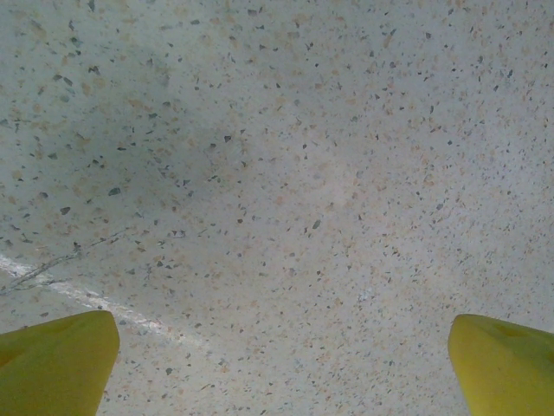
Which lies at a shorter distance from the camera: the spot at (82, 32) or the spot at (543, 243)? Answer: Between the spot at (82, 32) and the spot at (543, 243), the lens is nearest to the spot at (82, 32).
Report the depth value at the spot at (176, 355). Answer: The camera sees the spot at (176, 355) at a depth of 16.8cm.
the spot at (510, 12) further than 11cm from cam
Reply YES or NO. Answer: YES
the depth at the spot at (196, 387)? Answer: The z-distance from the camera to the spot at (196, 387) is 17.9cm.
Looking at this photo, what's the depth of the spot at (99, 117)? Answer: The range from the camera to the spot at (99, 117) is 12.1cm.
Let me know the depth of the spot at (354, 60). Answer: The camera depth at the spot at (354, 60) is 15.1cm.
